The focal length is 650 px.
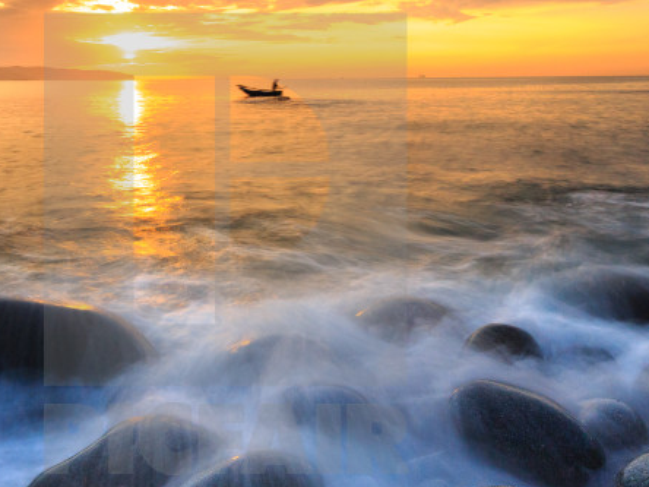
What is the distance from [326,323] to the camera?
7.66m

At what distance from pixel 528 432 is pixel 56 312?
4315mm

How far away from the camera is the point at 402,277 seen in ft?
32.3

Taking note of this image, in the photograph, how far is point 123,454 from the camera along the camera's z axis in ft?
14.7

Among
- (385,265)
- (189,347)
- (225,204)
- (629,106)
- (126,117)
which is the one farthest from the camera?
(629,106)

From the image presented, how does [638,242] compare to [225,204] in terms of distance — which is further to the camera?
[225,204]

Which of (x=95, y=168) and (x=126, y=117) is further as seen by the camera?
(x=126, y=117)

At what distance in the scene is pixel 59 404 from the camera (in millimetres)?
5592

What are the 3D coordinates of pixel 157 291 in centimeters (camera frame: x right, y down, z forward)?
(-237, 64, 879)

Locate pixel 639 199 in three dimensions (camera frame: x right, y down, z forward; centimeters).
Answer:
(651, -105, 1499)

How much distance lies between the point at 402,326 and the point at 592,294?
8.16ft

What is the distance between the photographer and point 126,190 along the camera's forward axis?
1574 cm

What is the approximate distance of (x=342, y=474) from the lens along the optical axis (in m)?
4.89

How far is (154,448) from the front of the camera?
463 centimetres

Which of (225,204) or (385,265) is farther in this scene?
(225,204)

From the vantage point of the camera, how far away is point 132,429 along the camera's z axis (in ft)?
15.4

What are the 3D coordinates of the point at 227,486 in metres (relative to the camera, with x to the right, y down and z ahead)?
(-0.66, 1.51, 4.25)

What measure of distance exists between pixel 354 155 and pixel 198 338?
16246mm

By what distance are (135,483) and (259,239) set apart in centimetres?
748

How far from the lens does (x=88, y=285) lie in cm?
887

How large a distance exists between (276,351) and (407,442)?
71.0 inches

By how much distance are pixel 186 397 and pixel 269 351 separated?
3.60ft

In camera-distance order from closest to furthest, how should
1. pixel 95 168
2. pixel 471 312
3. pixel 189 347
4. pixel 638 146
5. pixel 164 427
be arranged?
pixel 164 427, pixel 189 347, pixel 471 312, pixel 95 168, pixel 638 146
